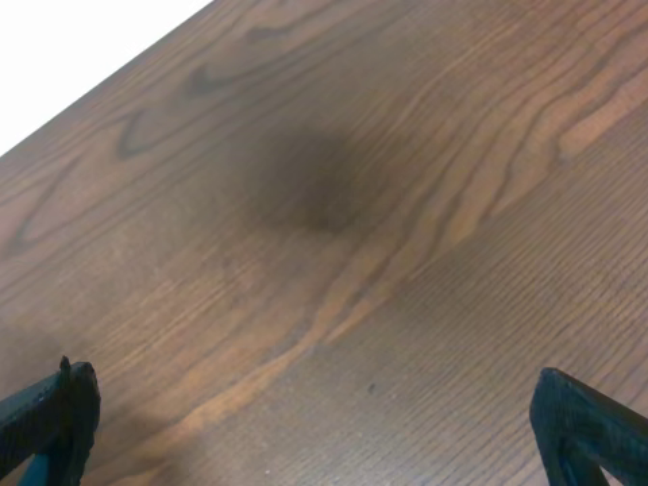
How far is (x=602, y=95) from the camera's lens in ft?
1.110

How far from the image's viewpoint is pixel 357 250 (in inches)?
13.22

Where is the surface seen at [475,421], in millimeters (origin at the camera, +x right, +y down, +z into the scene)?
(98, 115, 284)

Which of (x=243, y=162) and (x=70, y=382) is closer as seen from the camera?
(x=70, y=382)

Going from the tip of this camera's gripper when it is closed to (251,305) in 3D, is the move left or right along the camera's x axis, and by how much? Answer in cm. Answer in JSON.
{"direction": "left", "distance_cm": 5.3}

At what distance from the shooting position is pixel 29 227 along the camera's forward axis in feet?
1.314

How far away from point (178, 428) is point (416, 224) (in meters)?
0.232

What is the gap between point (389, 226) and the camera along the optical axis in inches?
13.26

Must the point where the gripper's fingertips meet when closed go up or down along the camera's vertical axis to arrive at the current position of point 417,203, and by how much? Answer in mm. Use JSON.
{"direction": "up", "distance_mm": 65}

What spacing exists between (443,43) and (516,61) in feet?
0.205

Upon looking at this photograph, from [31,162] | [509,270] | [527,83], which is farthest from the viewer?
[31,162]

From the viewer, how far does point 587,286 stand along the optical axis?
297 millimetres

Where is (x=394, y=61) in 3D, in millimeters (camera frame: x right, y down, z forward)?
(62, -159, 384)

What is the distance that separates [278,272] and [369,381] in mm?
106

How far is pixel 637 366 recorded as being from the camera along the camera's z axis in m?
0.277

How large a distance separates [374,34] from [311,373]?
300mm

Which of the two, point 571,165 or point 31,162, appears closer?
point 571,165

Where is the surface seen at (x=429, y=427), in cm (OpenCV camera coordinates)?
(6.9, 12.1, 28.8)

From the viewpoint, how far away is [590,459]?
0.080 meters

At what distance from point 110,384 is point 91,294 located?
0.256 ft

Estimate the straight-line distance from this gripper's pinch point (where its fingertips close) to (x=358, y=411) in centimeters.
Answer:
22.1

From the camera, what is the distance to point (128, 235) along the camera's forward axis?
37.8 centimetres

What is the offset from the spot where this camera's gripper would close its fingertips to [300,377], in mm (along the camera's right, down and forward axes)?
(-15, 62, 219)

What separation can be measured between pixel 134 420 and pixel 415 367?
0.212m

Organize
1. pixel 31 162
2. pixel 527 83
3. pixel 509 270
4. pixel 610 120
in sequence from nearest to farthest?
pixel 509 270 < pixel 610 120 < pixel 527 83 < pixel 31 162

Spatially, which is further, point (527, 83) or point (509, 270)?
point (527, 83)

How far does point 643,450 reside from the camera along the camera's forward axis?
0.064 meters
